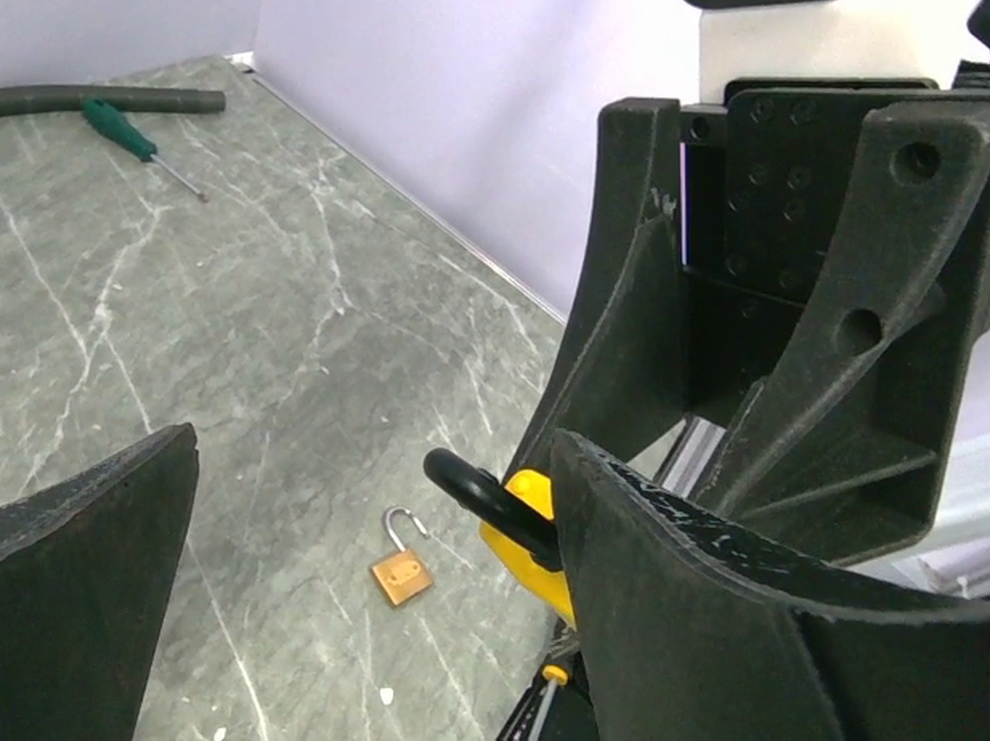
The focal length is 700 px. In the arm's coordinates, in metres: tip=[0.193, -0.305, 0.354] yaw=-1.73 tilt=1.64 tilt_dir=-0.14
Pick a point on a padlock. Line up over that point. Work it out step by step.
Padlock: pixel (403, 576)
Where the gripper would land: below the picture
Gap right in the picture ≈ 0.121 m
Gap up in the picture ≈ 0.137 m
Picture right, in the arm's axes = (cos(yaw), sin(yaw)) = (cos(-1.73), sin(-1.73)) = (-0.159, -0.987)
Picture up, in the arm's axes = (-sin(yaw), cos(yaw)) = (0.987, -0.159)
Move = gap right * picture right + gap up * picture up = 0.121 * (-0.159, -0.987) + 0.137 * (0.987, -0.159) = (0.116, -0.141) m
Goal = tip + move = (0.193, -0.305) + (0.116, -0.141) = (0.309, -0.446) m
Distance to move = sqrt(0.116^2 + (-0.141)^2) = 0.183 m
Lined up before moving (within 0.02 m)? 0.183 >= 0.02, so no
